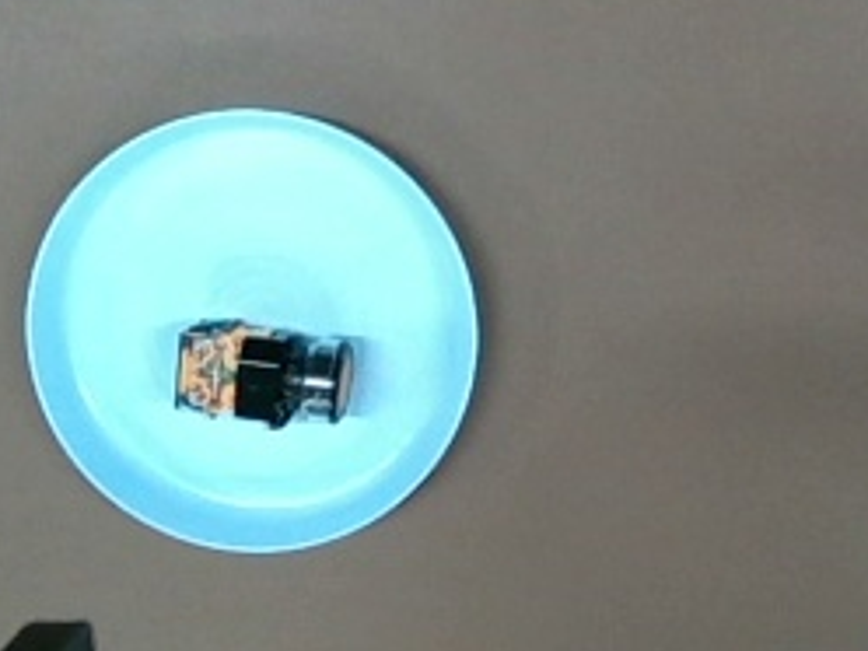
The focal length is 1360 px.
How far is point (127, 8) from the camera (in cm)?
55.9
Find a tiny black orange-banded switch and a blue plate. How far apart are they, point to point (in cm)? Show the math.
Tiny black orange-banded switch: at (239, 369), depth ≈ 54.4 cm
Blue plate: at (271, 218), depth ≈ 56.5 cm
Offset in the image plane ≈ 6.0 cm
Depth offset = 56.5 - 54.4 = 2.1 cm
Straight-line distance = √(offset in the image plane² + depth offset²) = √(6.0² + 2.1²) = 6.4 cm
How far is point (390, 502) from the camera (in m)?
0.566
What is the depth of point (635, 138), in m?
0.566
